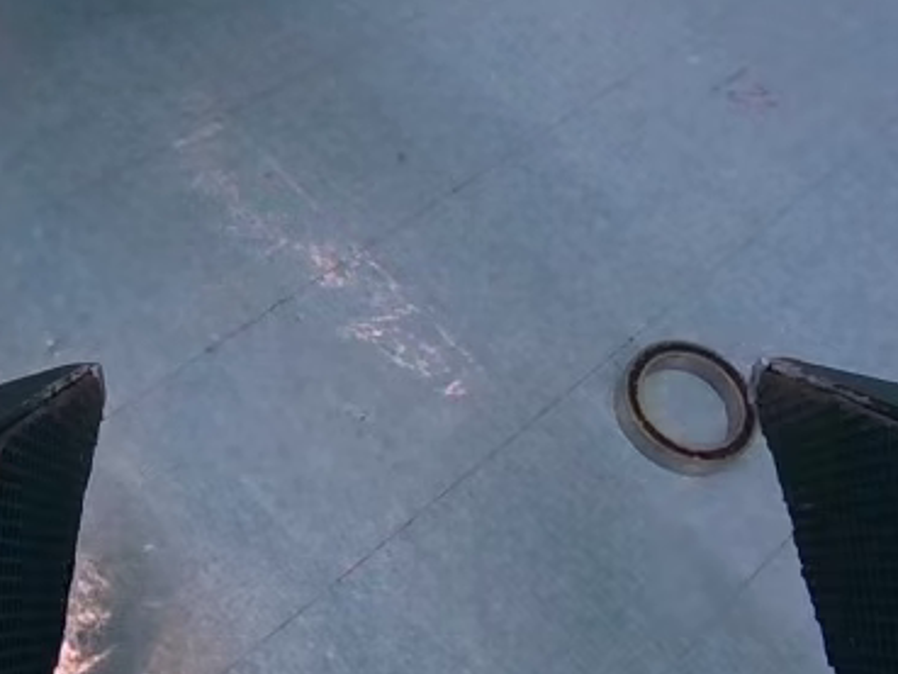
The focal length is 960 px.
(1) Is the breadth of the round plate at pixel (x=699, y=361) smaller than 10mm? Yes or no?
Solution: No.
